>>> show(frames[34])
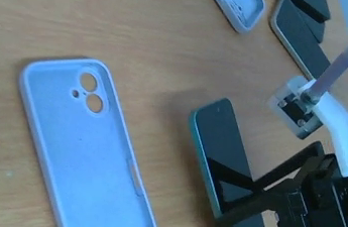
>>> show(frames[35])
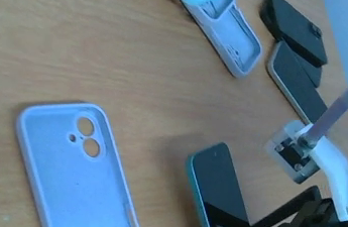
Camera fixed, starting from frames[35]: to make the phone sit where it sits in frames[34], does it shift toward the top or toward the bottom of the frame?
toward the top
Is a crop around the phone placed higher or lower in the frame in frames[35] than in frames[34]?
lower
